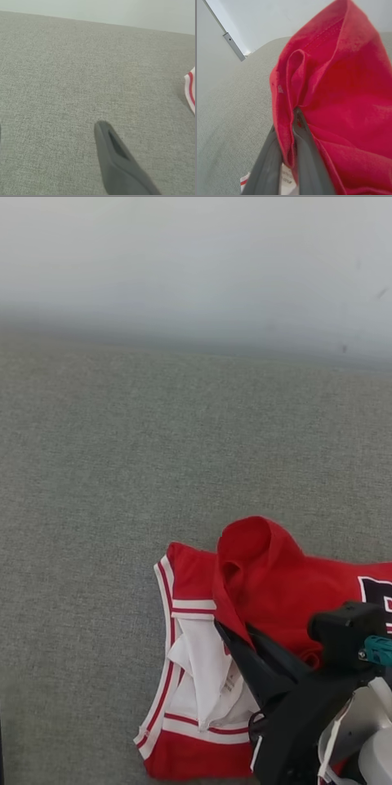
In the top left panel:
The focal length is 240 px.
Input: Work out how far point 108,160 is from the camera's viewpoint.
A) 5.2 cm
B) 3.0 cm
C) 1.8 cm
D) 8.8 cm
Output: D) 8.8 cm
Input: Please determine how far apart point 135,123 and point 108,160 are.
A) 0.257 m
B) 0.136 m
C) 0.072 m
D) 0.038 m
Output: B) 0.136 m
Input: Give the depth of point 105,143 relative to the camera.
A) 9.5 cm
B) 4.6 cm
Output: A) 9.5 cm
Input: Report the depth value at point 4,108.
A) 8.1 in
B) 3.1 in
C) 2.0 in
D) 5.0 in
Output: A) 8.1 in
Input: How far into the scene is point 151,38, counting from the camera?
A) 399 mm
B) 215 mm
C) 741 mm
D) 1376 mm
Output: A) 399 mm
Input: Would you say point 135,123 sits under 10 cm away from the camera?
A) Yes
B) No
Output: B) No
